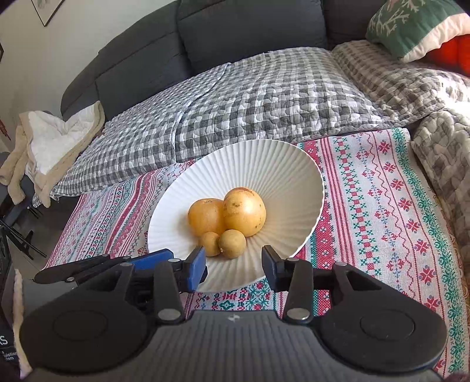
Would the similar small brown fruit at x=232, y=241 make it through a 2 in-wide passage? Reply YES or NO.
YES
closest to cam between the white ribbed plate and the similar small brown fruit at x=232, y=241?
similar small brown fruit
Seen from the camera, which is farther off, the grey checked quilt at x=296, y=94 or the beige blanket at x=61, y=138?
beige blanket
